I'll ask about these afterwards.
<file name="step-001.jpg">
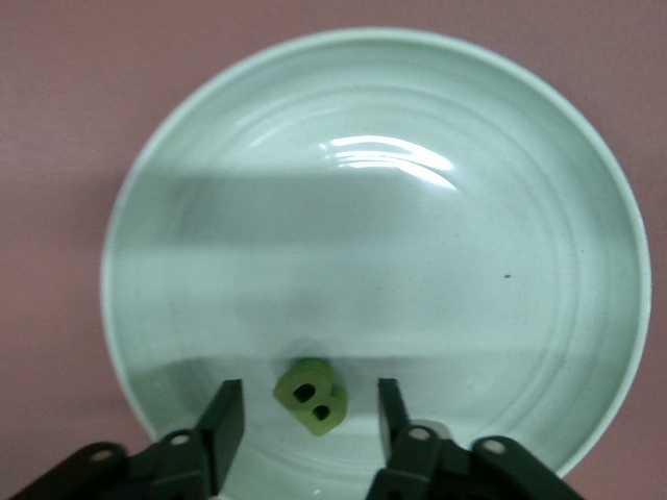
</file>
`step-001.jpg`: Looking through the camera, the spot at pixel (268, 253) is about 6.5 inches away.
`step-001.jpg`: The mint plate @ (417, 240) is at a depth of 6.4 inches.
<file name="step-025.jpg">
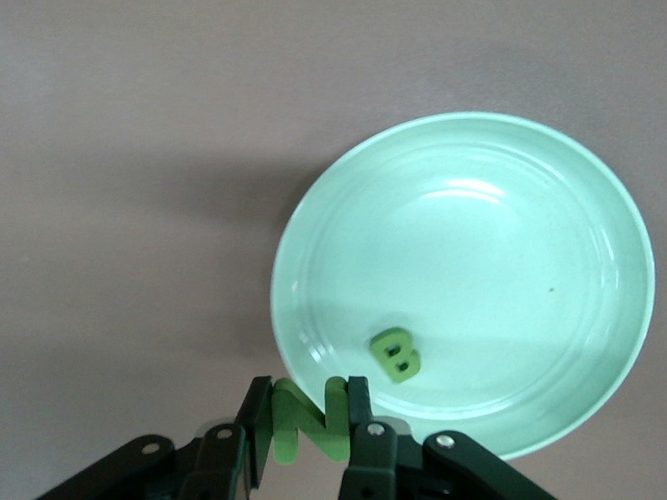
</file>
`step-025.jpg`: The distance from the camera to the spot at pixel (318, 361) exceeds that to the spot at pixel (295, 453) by 3.3 inches.
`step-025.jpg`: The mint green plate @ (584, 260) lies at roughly 8.7 inches from the camera.
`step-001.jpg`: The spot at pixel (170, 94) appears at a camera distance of 6.2 inches.
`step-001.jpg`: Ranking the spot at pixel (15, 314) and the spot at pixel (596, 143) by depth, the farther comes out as the spot at pixel (15, 314).
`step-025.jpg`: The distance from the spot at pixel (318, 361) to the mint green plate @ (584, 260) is 6.3 inches.
